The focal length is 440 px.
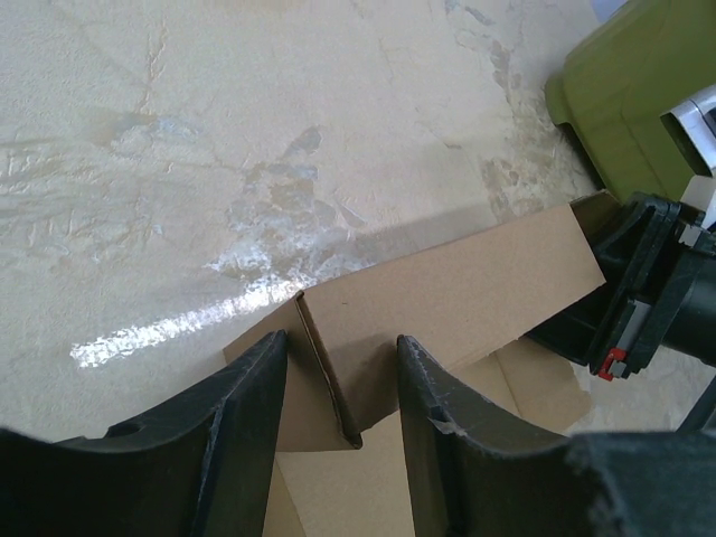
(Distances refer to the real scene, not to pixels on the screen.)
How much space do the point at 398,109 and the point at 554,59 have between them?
27.5 centimetres

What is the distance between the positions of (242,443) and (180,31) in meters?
0.244

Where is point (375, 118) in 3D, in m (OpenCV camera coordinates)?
(0.007, -0.109, 0.308)

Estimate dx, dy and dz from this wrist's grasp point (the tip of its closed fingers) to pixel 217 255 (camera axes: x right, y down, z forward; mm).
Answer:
(-66, -33, 72)

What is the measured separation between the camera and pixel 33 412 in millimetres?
165

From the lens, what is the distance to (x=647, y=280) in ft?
0.755

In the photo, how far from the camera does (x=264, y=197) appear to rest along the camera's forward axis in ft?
0.800

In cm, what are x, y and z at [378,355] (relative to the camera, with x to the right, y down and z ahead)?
(0.4, 2.8, 14.6)

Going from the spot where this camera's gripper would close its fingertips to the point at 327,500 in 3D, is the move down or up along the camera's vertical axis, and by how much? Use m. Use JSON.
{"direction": "down", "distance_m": 0.087}

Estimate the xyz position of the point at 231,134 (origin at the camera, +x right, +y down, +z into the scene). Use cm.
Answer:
(-7.5, -7.7, 24.3)

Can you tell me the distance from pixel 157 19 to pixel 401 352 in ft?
0.768

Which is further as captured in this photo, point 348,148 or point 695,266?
point 348,148

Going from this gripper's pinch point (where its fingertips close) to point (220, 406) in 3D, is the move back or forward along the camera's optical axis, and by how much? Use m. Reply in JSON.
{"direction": "back", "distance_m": 0.063}

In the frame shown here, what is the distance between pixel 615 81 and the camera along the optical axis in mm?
385

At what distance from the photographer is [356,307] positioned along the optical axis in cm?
14.7

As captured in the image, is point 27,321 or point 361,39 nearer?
point 27,321

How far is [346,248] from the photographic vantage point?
0.865ft

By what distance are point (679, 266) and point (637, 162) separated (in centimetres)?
23.4

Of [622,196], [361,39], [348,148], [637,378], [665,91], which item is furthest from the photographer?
[622,196]

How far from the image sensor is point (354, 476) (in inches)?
8.79

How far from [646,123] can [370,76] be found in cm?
25.2

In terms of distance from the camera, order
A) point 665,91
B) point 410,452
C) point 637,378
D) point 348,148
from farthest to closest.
point 637,378, point 665,91, point 348,148, point 410,452

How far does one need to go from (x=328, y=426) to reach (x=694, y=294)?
0.201 meters

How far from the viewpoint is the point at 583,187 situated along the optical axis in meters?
0.440

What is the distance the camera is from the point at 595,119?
409 millimetres

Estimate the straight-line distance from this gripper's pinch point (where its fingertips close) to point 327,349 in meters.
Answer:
0.011

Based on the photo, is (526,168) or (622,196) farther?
(622,196)
